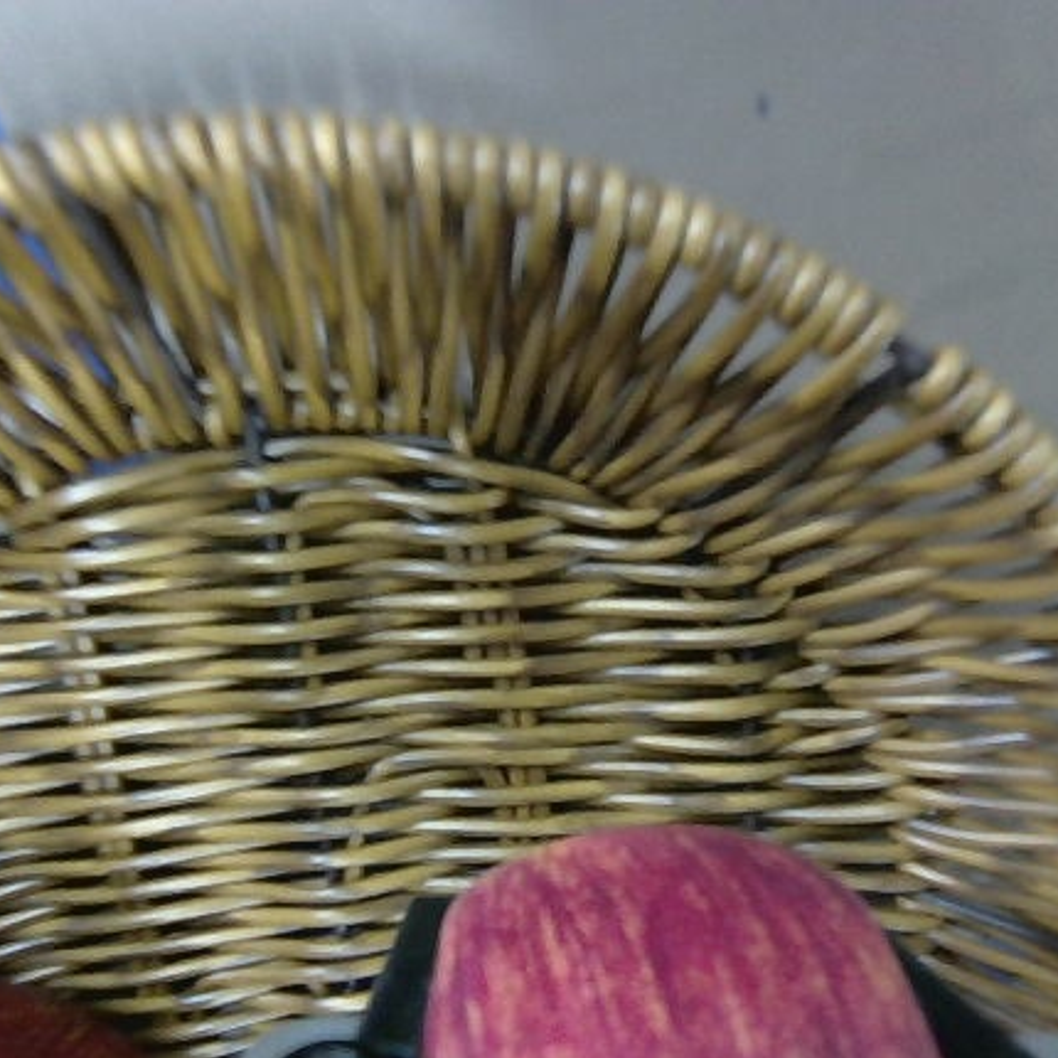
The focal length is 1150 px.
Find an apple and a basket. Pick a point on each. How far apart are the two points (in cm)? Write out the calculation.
Apple: at (670, 1002), depth ≈ 10.8 cm
Basket: at (284, 517), depth ≈ 16.8 cm
Offset in the image plane ≈ 7.0 cm
Depth offset = 16.8 - 10.8 = 6.0 cm
Total distance = √(offset in the image plane² + depth offset²) = √(7.0² + 6.0²) = 9.2 cm
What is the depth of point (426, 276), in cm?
13.5
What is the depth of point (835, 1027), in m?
0.11
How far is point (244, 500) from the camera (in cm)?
16.9
